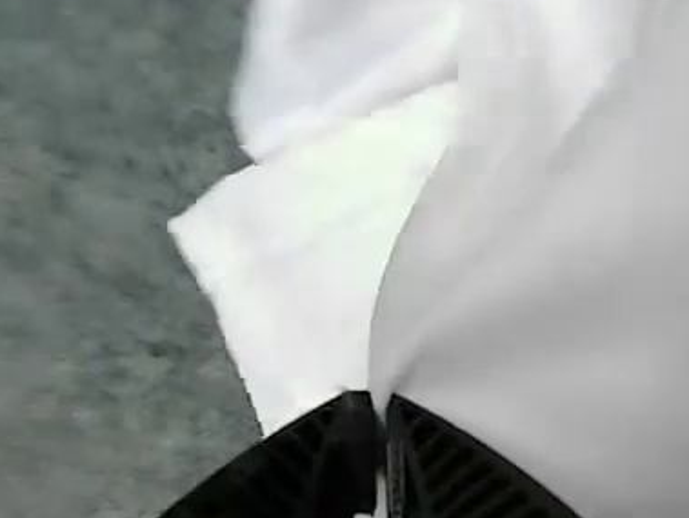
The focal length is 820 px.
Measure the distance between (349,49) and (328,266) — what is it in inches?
1.80

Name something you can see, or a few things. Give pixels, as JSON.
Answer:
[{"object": "white shirt", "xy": [666, 219]}]

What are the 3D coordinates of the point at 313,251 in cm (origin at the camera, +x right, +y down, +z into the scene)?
(-0.7, -0.2, 17.9)

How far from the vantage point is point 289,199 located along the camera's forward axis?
0.591 feet

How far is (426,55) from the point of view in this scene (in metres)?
0.174

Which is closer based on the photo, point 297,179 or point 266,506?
point 266,506

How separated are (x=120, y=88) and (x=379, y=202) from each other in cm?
6.3

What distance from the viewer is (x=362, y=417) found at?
12.9 centimetres

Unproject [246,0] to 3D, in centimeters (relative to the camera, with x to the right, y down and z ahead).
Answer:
(-2.1, -5.6, 18.5)

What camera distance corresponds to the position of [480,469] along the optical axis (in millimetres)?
109

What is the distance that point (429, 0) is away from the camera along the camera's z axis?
172 millimetres

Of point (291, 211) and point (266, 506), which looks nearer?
point (266, 506)

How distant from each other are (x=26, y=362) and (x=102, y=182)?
0.045 meters

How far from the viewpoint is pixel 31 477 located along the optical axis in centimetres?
19.7

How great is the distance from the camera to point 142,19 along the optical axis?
0.185m

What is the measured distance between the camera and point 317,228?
0.179 m

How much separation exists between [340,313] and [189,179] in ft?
0.150
